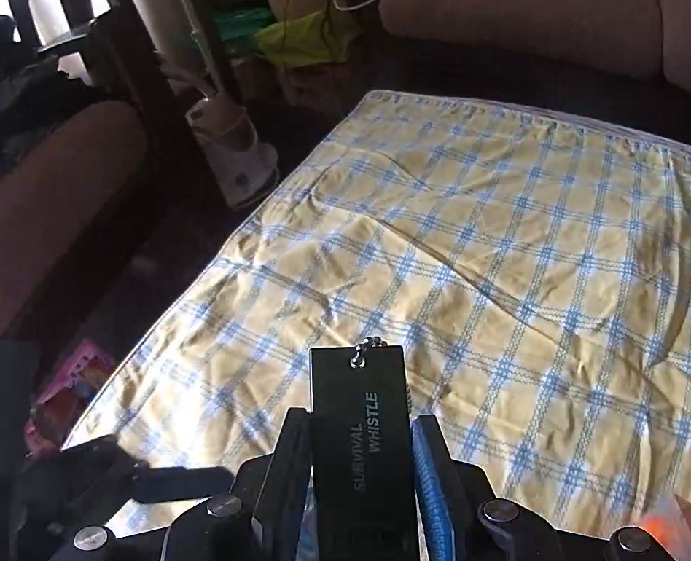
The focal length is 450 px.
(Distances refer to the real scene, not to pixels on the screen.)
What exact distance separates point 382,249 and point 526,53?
71.1 centimetres

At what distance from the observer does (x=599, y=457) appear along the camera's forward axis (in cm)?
19.2

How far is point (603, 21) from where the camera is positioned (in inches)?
25.69

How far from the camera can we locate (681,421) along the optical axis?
0.190 meters

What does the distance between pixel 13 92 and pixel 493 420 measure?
2.852 feet

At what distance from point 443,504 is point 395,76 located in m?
1.069

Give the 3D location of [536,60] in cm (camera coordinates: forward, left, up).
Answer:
(76.4, -37.6, 44.8)

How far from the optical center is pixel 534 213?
0.311 meters

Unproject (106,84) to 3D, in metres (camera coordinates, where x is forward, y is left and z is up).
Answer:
(0.695, 0.446, 0.371)

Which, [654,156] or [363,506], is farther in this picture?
[654,156]

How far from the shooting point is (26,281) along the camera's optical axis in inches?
23.30

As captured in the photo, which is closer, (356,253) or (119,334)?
(356,253)

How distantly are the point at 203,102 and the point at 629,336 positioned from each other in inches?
42.94

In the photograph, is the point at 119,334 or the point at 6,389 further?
the point at 119,334

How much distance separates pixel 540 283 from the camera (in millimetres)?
268

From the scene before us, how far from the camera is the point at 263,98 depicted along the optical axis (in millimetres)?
1379

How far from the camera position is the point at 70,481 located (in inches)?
6.48

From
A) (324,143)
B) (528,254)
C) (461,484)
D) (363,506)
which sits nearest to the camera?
(461,484)

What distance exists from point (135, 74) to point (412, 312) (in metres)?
0.695

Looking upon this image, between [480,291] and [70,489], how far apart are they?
25.6 cm

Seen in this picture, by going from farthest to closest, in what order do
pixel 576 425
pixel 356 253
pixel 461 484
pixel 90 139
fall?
pixel 90 139 → pixel 356 253 → pixel 576 425 → pixel 461 484

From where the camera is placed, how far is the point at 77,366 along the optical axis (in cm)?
68.5

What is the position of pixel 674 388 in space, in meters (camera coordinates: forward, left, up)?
(0.203, -0.191, -0.060)
